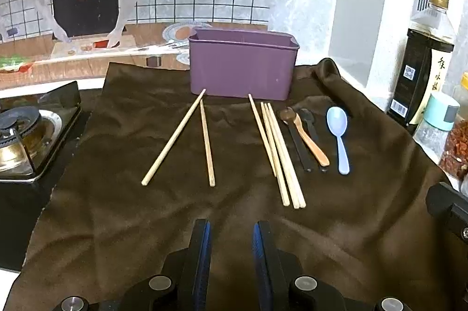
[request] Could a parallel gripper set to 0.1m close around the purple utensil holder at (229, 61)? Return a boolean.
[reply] false
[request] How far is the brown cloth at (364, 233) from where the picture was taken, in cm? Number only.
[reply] 26.9
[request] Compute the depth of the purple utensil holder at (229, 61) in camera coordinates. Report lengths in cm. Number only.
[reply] 46.8
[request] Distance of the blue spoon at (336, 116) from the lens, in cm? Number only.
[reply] 44.6
